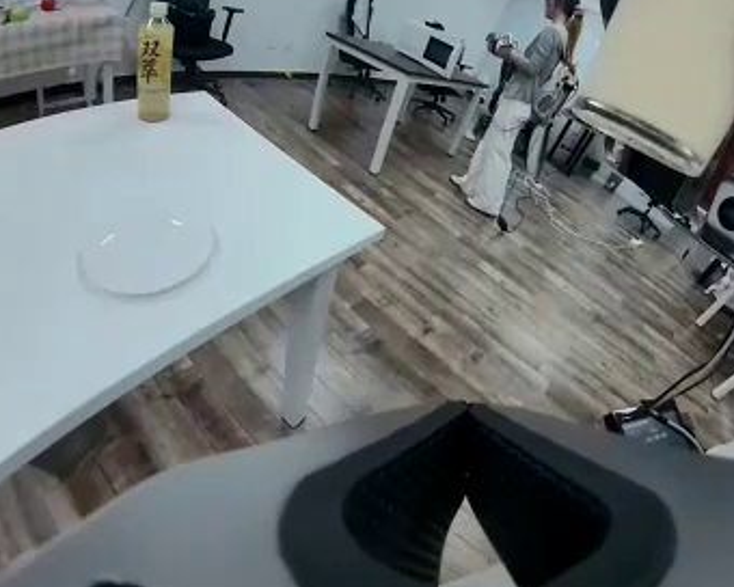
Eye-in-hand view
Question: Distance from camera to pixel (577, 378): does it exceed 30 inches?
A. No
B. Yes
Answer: B

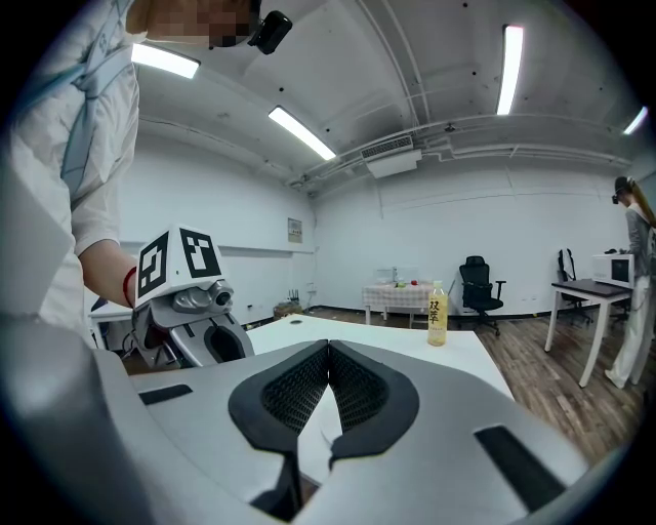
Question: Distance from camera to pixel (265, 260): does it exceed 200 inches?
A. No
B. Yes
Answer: A

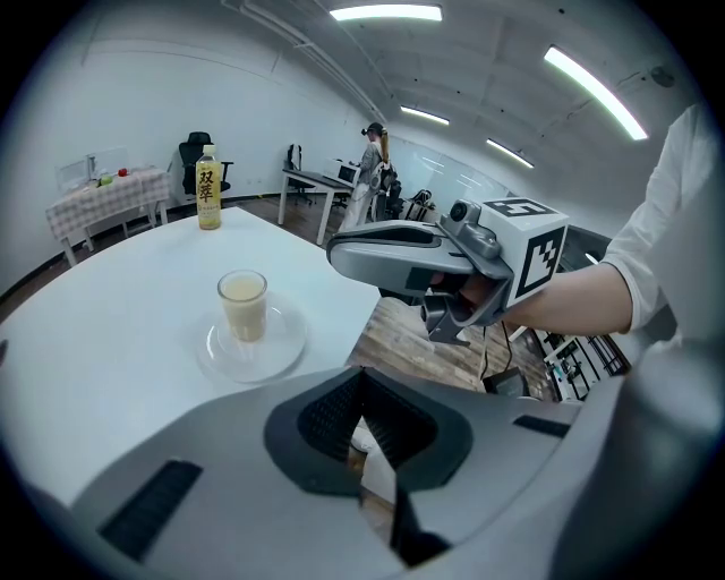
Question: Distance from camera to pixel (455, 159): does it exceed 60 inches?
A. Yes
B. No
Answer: A

